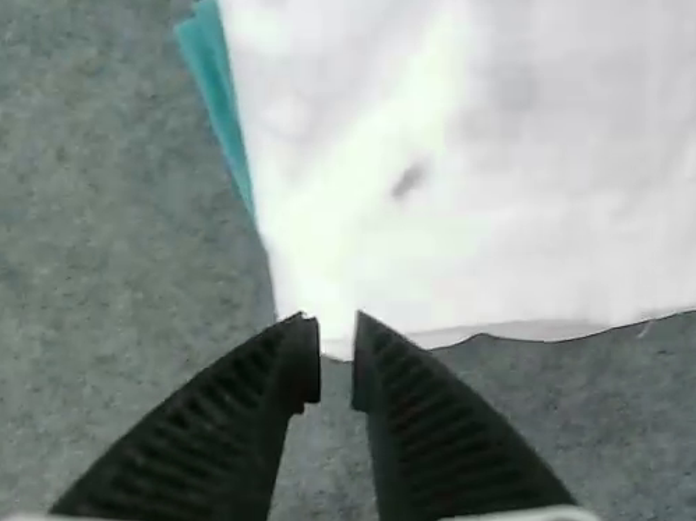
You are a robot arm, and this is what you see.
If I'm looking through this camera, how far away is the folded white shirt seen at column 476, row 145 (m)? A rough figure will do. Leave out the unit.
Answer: 0.22
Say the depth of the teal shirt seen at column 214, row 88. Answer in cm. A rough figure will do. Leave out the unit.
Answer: 25
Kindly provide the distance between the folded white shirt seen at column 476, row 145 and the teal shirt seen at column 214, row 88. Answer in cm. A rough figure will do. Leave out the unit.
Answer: 11
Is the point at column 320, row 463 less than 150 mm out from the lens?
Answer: No
